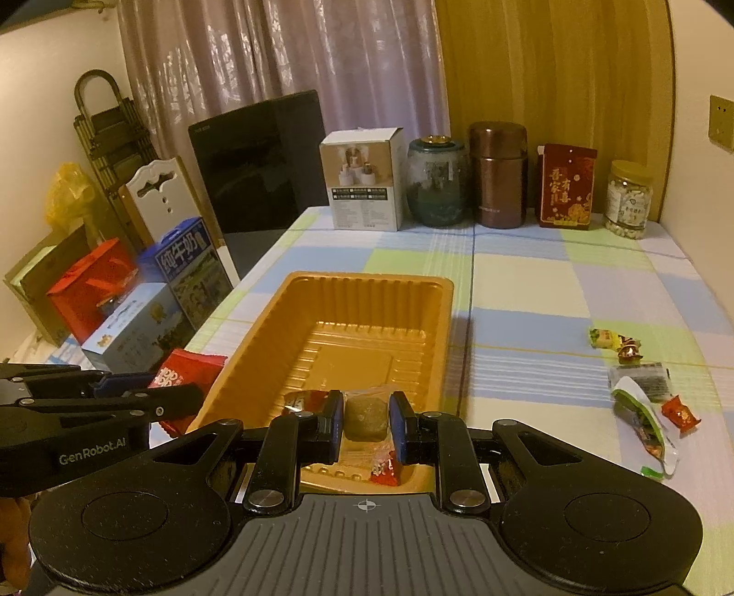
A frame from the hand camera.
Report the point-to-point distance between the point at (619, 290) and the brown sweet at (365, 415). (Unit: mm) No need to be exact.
492

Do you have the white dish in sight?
No

